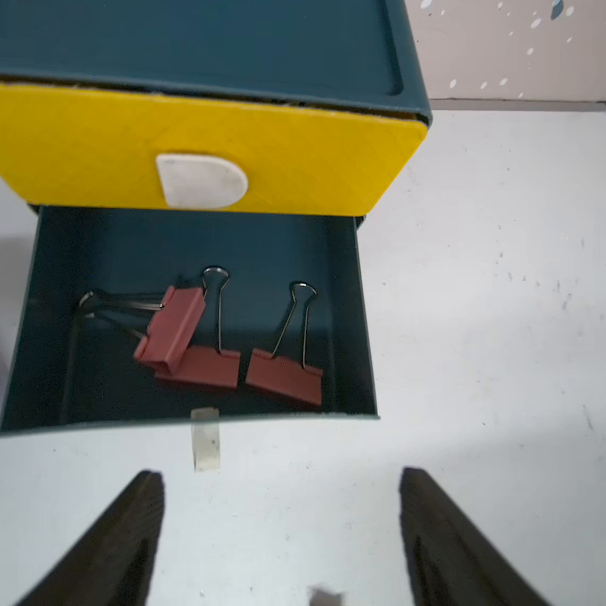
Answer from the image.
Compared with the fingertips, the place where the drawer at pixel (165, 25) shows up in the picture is higher.
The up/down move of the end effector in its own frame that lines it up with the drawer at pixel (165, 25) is 10.9 centimetres up.
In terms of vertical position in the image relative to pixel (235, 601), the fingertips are further up.
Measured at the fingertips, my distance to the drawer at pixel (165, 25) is 15.7 centimetres.
